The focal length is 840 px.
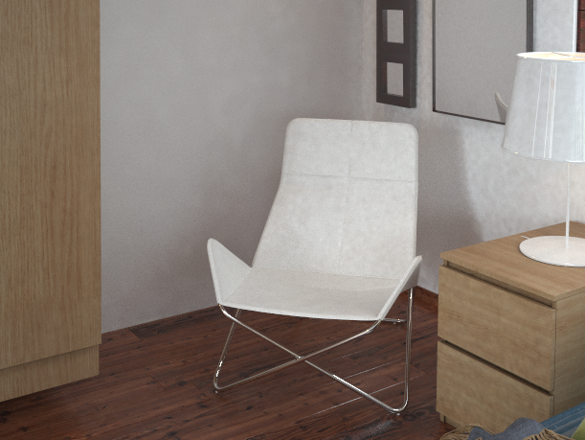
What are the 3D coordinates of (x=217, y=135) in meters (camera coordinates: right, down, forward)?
(-0.30, -0.34, 3.40)

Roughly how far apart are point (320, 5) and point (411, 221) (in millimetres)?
1098

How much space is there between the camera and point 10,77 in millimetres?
2330

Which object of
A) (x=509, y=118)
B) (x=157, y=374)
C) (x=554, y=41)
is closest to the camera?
(x=509, y=118)

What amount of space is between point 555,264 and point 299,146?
1.13 metres

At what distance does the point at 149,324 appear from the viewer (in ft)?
11.2

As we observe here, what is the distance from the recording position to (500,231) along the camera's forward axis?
3.17 m

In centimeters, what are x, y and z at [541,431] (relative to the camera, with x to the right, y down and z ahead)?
(52, 43, 183)

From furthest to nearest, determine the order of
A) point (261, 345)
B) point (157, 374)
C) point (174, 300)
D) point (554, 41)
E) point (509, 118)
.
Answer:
point (174, 300), point (261, 345), point (157, 374), point (554, 41), point (509, 118)

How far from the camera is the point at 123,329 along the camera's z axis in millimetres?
3375

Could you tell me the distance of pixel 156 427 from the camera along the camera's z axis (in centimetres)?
268

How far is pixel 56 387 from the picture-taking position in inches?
116

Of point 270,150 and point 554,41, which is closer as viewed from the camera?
point 554,41

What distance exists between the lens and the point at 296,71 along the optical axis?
11.6 ft

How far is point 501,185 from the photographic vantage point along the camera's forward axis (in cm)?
312

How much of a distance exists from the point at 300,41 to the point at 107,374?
1.48 m

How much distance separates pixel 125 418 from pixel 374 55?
179 cm

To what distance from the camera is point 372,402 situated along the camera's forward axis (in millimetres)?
2699

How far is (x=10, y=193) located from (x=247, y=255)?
1.36m

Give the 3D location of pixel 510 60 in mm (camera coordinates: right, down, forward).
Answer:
(785, -560, 2923)

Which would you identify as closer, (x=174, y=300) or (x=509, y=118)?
(x=509, y=118)

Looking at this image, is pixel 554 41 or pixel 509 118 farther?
pixel 554 41

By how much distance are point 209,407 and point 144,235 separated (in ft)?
2.67
